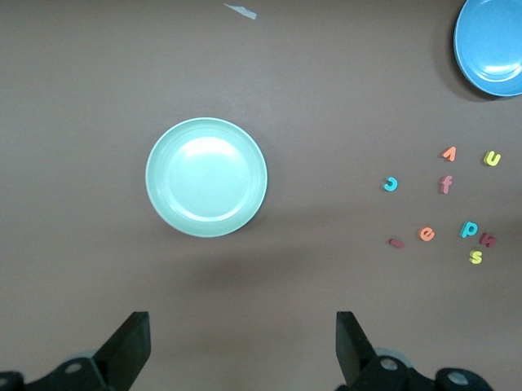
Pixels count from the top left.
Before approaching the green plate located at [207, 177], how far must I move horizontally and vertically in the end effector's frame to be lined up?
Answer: Left: 0.086 m, up: 0.066 m.
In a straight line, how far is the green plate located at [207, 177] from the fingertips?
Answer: 0.396 m.
